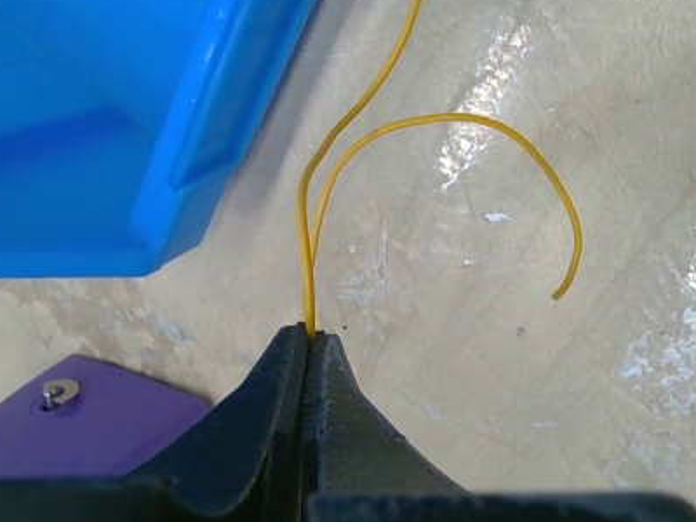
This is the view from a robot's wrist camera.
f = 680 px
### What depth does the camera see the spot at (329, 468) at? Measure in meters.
0.077 m, roughly.

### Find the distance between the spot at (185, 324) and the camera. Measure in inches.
I'd say 12.6 in.

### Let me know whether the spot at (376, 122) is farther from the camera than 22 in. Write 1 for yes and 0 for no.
0

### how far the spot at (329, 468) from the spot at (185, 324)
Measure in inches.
It comes to 10.0 in.

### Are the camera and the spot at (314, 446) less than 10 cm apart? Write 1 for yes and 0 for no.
1

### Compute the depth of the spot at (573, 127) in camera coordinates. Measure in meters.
About 0.209 m.

